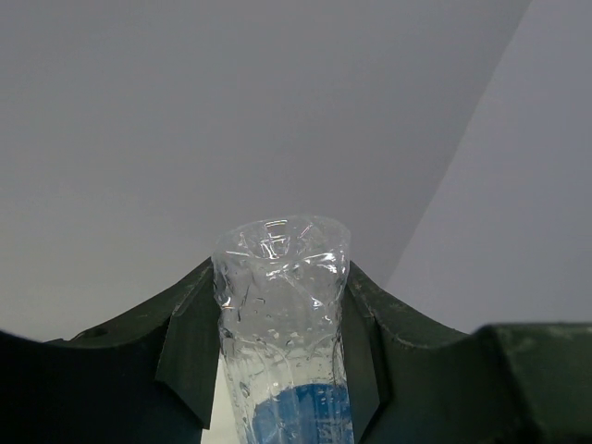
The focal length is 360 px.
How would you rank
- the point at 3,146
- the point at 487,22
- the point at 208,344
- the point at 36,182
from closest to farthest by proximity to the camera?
the point at 208,344
the point at 3,146
the point at 36,182
the point at 487,22

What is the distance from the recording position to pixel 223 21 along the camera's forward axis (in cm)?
34.0

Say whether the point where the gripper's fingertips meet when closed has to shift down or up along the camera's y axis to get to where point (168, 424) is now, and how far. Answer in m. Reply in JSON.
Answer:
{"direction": "down", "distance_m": 0.027}

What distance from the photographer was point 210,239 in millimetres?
475

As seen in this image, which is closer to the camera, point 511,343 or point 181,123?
point 511,343

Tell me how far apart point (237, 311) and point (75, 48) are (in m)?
0.30

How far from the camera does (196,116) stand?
1.251 feet

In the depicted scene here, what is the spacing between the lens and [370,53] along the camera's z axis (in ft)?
1.35

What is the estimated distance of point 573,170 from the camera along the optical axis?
1.337 ft

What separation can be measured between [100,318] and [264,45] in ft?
1.32

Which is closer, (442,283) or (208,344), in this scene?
(208,344)

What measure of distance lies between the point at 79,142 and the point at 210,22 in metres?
0.17

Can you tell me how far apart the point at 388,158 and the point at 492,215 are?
0.526 ft

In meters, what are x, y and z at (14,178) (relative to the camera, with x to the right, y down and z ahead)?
(-0.279, -0.047, 0.351)

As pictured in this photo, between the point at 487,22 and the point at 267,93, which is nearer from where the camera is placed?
the point at 267,93

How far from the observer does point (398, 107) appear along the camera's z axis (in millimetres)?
465

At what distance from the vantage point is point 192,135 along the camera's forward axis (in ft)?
1.28

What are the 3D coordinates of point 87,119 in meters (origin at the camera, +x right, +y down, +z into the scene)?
(-0.204, -0.104, 0.346)

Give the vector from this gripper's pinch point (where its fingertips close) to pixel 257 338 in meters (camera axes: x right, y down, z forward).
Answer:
(-0.012, 0.031, 0.006)

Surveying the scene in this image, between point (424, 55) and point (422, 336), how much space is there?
1.479 ft

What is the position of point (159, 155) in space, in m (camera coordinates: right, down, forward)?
(-0.151, -0.077, 0.390)

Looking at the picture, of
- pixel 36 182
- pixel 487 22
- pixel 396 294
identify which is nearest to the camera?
pixel 36 182

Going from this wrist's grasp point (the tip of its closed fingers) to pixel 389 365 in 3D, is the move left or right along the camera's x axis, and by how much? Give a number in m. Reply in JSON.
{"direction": "right", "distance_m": 0.022}

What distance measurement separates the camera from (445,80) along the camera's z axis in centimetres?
46.9

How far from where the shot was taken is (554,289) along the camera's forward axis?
0.42 metres

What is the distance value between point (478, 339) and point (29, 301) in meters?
0.53

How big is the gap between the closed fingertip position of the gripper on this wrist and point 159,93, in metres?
0.29
